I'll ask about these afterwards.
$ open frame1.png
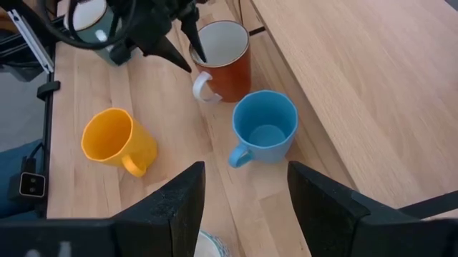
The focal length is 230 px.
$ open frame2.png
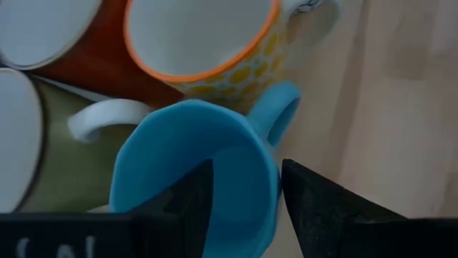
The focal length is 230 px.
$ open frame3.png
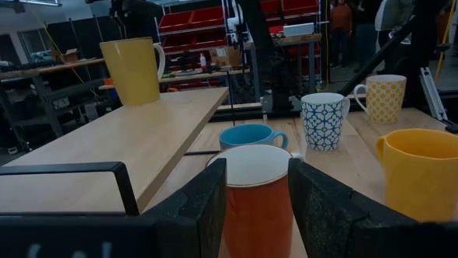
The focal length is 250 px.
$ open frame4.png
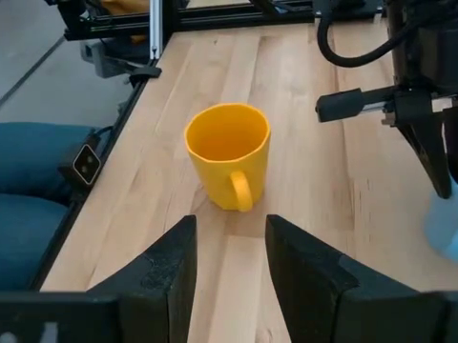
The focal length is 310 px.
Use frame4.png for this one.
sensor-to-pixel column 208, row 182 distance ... 0.335 m
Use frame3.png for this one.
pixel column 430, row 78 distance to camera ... 0.628 m
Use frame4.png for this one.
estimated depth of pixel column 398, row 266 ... 0.313 m
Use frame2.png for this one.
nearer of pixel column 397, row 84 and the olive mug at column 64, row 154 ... the olive mug at column 64, row 154
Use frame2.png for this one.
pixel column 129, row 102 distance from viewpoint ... 0.127 m
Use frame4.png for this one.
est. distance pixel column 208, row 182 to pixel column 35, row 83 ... 2.439 m
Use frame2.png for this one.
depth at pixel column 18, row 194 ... 0.110 m
